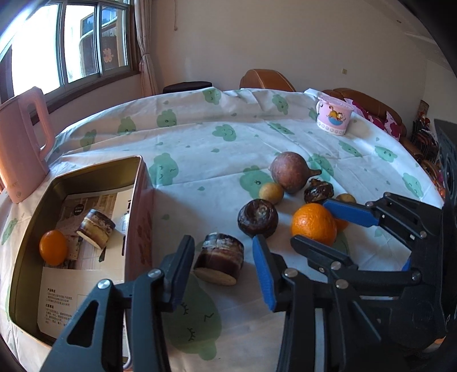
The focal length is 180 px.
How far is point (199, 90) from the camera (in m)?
0.362
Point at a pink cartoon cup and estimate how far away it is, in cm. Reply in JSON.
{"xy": [334, 111], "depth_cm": 31.9}
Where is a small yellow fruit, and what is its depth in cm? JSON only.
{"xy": [272, 191], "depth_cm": 17.5}
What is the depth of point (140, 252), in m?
0.113
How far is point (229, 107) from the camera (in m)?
0.356
